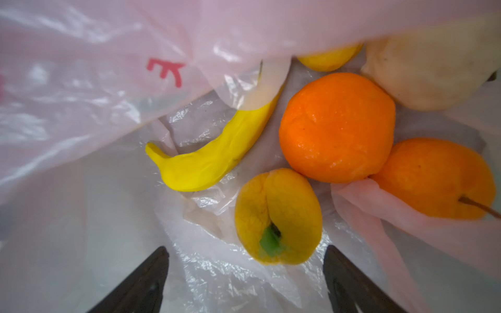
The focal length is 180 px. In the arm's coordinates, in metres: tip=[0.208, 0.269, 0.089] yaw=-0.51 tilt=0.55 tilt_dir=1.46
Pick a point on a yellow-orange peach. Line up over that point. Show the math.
Yellow-orange peach: pixel (279, 216)
Where the gripper would land: (251, 239)
Offset right in the picture ≈ 0.017 m
Offset up in the picture ≈ 0.014 m
Picture right, in the arm's axes = (cos(yaw), sin(yaw)) = (cos(-0.51), sin(-0.51)) = (0.873, -0.488)
Picture up, in the arm's axes = (-sin(yaw), cos(yaw)) = (0.488, 0.873)
Move = offset right × picture right + offset up × picture up = 0.017 × (0.873, -0.488) + 0.014 × (0.488, 0.873) = (0.022, 0.004) m
New position = tip + move = (0.208, 0.269) + (0.022, 0.004) = (0.230, 0.273) m
Length of the move = √(0.022² + 0.004²) = 0.022 m
Already lined up (within 0.02 m)? 0.022 ≥ 0.02, so no
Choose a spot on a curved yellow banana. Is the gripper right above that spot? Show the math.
Curved yellow banana: pixel (211, 160)
Where the gripper would land: (251, 239)
Offset right in the picture ≈ -0.036 m
Offset up in the picture ≈ 0.048 m
Picture right, in the arm's axes = (cos(yaw), sin(yaw)) = (cos(-0.51), sin(-0.51)) = (0.873, -0.488)
Picture up, in the arm's axes = (-sin(yaw), cos(yaw)) = (0.488, 0.873)
Move = offset right × picture right + offset up × picture up = -0.036 × (0.873, -0.488) + 0.048 × (0.488, 0.873) = (-0.008, 0.059) m
New position = tip + move = (0.208, 0.269) + (-0.008, 0.059) = (0.200, 0.328) m
Length of the move = √((-0.008)² + 0.059²) = 0.060 m
Lined up (within 0.02 m)? 0.060 ≥ 0.02, so no
